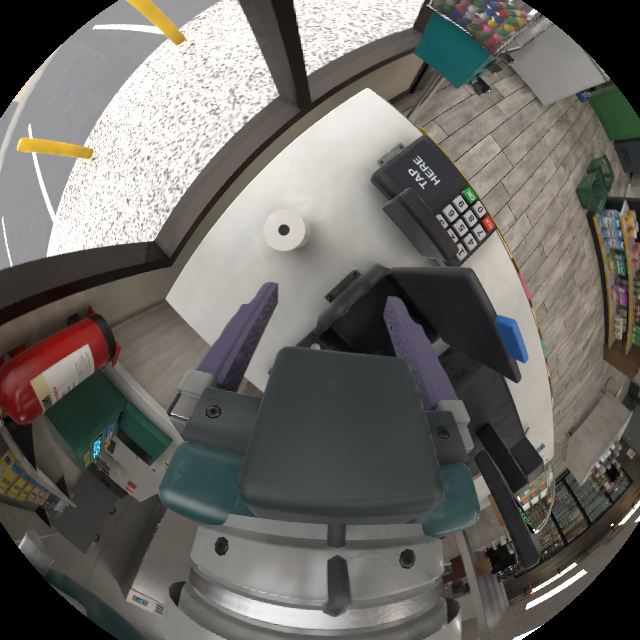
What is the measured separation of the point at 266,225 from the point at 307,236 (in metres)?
0.08

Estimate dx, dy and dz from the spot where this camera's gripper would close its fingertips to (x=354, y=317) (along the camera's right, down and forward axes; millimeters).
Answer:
(56, 11, 262)

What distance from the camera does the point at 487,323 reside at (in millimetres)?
157

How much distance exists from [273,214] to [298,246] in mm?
66

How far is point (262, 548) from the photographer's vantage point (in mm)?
22

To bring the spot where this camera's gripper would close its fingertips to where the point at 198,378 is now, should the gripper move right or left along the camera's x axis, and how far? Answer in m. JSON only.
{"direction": "left", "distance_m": 0.054}

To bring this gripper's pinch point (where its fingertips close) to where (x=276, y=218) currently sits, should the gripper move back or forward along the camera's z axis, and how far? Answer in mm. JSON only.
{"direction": "forward", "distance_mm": 143}

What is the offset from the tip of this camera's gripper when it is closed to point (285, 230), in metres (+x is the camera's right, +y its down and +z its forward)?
(-0.060, -0.117, 0.149)

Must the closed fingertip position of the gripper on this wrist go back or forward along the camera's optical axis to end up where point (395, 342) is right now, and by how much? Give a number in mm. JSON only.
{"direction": "back", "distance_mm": 35}

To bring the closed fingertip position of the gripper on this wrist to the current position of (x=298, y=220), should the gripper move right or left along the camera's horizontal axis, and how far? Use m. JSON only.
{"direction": "left", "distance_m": 0.041}

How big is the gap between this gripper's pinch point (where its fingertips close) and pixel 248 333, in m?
0.08

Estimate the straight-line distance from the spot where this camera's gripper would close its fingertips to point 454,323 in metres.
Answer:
0.16

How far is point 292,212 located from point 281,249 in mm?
58

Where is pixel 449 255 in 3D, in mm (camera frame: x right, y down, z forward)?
(188, -94, 285)

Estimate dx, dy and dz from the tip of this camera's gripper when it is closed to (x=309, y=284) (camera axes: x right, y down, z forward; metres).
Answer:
(-0.029, -0.051, 0.253)

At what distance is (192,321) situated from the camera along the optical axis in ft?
1.50

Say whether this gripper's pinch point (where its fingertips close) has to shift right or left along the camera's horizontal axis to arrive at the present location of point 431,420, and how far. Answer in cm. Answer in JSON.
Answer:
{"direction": "right", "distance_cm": 2.5}

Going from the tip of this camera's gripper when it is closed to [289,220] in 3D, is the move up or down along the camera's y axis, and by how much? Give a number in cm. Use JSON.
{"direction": "up", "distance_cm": 13.1}

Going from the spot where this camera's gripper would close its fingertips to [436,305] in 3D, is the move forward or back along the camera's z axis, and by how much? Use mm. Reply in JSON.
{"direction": "forward", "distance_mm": 69}

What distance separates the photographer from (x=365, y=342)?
44.6cm
